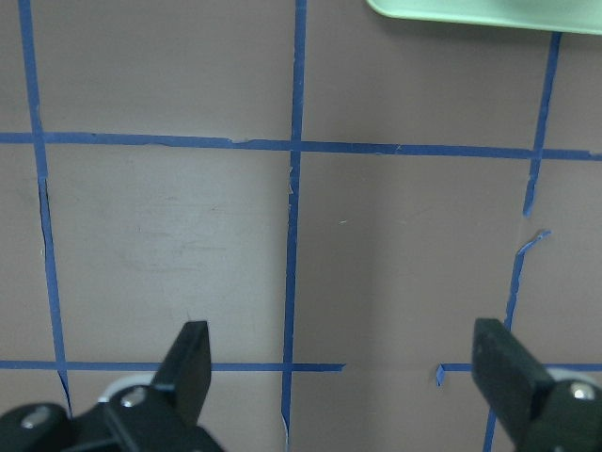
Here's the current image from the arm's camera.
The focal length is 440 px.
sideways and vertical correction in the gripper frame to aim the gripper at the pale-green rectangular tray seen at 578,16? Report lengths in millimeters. 230 millimeters to the right, 176 millimeters up
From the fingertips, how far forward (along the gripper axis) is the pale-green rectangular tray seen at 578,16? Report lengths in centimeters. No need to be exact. About 29 centimeters
